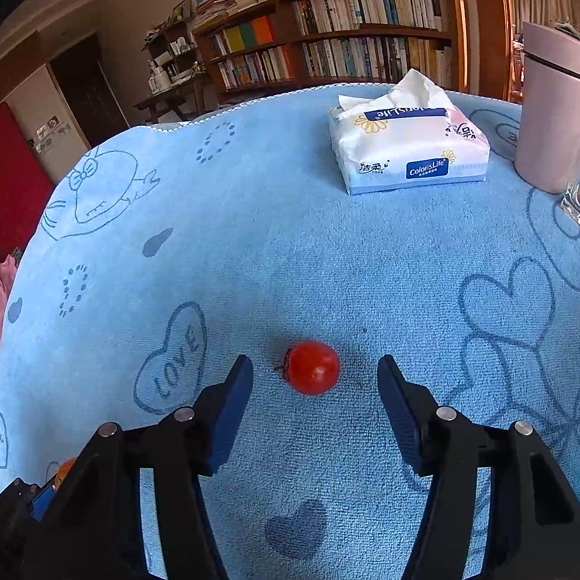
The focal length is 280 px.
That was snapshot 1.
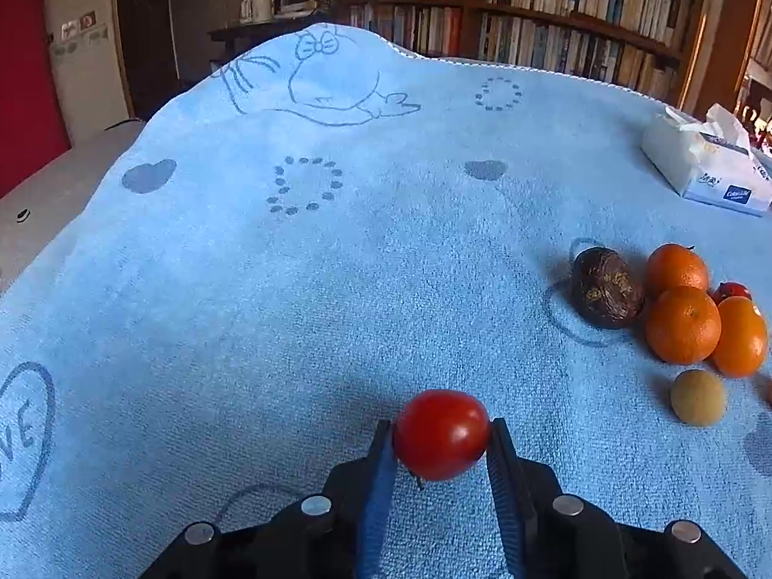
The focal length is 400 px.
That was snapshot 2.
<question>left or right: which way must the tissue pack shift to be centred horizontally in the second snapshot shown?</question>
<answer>Left</answer>
